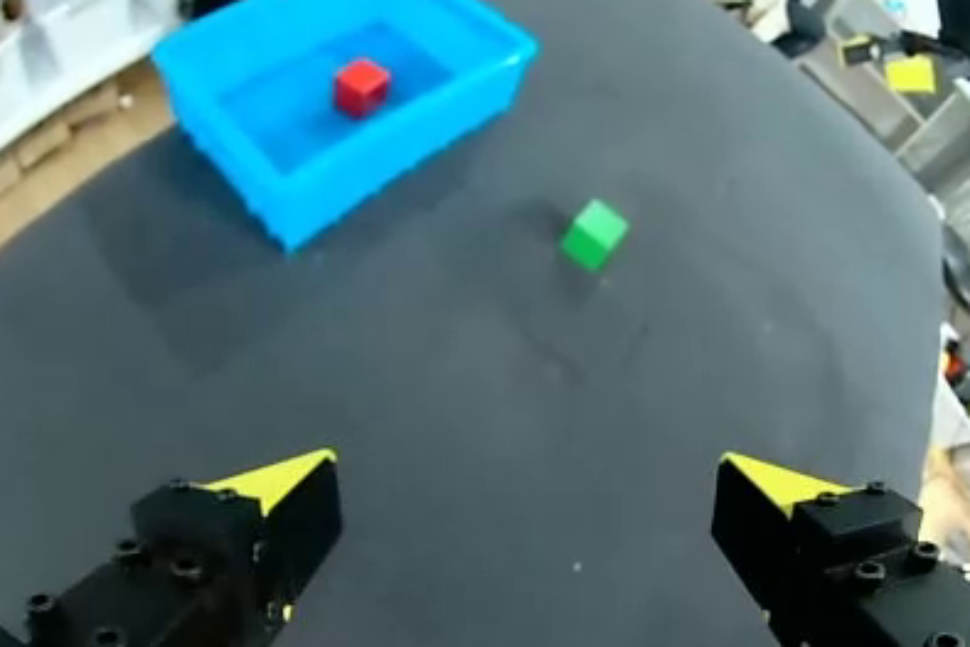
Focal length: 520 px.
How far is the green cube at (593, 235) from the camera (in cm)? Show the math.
Real size ≈ 4.2 cm
Edge pixels: (576, 259), (613, 210)
Apparent size = √((613 − 576)² + (259 − 210)²) = 61 px
Distance = focal length × real size ÷ apparent size = 520 × 4.2 ÷ 61 = 35.8 cm
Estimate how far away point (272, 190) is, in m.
0.236
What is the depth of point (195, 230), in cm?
27.8
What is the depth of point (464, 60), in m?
0.402
